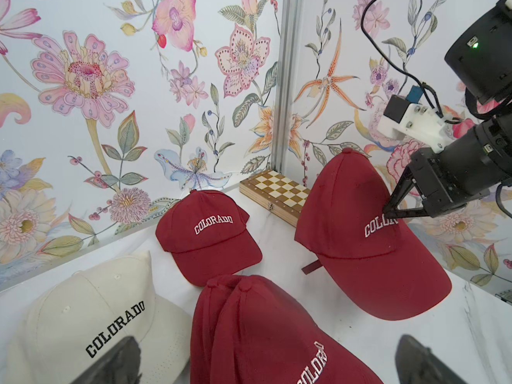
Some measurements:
**Question:** Scanning the image column by column from left to right, which do you reach first, the cream fabric cap at pixel column 103, row 305 or the maroon cap at pixel column 377, row 260?
(A) the cream fabric cap (B) the maroon cap
**Answer:** (A) the cream fabric cap

**Question:** Which way in the image should the maroon cap at pixel column 377, row 260 be dragged so it ends up nearer the cream fabric cap at pixel column 103, row 305, right or left?
(A) right (B) left
**Answer:** (B) left

